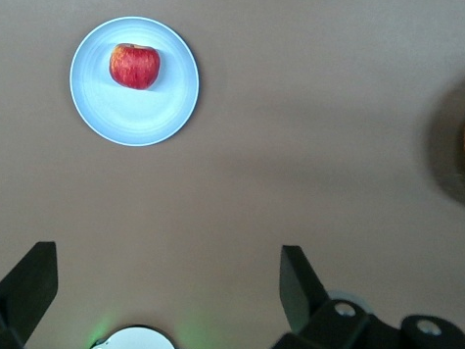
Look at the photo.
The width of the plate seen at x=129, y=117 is 19.9 cm.
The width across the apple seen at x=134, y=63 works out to 6.8 cm.
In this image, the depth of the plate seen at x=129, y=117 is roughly 61.2 cm.
